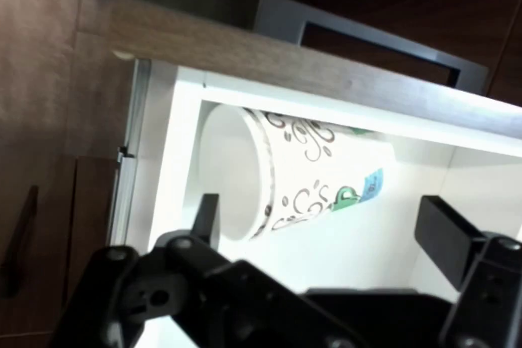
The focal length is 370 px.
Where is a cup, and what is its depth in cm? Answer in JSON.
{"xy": [291, 168], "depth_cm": 20.7}
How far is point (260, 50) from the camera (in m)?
0.15
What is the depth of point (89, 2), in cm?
80.4
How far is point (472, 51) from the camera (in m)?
0.45
